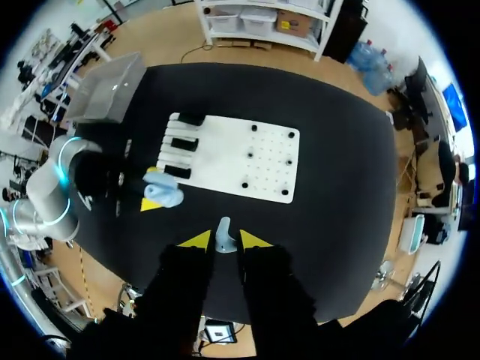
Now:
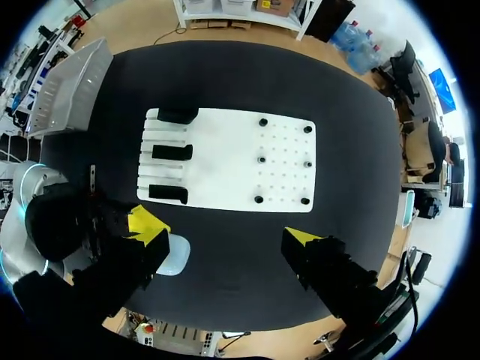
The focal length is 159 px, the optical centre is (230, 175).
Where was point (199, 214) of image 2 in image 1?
[198, 192]
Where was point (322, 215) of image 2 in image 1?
[300, 208]
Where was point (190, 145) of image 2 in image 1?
[197, 139]
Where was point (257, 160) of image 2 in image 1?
[247, 156]
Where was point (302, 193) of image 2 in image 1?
[283, 185]
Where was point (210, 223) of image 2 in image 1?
[205, 200]
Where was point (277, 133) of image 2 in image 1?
[265, 137]
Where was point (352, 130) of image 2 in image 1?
[338, 139]
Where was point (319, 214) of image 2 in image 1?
[297, 207]
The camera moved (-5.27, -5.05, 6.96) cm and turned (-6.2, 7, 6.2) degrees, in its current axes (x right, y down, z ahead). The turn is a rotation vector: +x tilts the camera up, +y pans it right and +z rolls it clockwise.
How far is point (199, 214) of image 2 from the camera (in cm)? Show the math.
Same point in image 1: (198, 192)
Lens distortion: small
Corrected for the turn = (198, 192) rotated by (6.2, -7, -6.2) degrees = (179, 180)
Shift in y = 180 - 214 = -34 px
Pixels from centre = 180 - 175 = 5 px
Depth = (focal length · move down - pixels from centre · move ahead) / shift = (159 · (-5.05) - 5 · 6.96) / (-34) = (-802.95 - 34.8) / (-34) = -837.75 / (-34) = 24.6 cm
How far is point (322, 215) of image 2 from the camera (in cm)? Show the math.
Same point in image 1: (300, 208)
Lens distortion: too large to triangulate
Depth ≈ 24.8 cm
